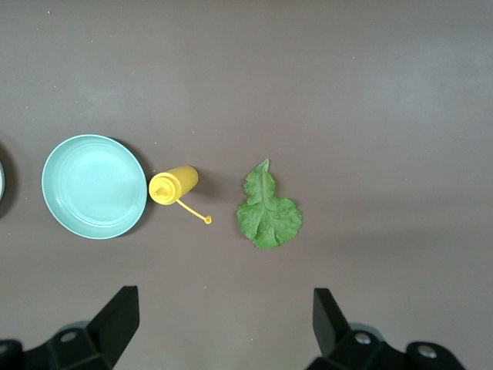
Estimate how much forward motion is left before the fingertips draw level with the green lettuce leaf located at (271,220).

0.398 m

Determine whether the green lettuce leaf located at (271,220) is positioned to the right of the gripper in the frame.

yes

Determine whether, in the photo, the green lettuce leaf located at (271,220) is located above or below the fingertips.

above

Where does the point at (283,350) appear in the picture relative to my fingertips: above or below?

below

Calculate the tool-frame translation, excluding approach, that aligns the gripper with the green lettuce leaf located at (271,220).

right 0.058 m / down 0.051 m

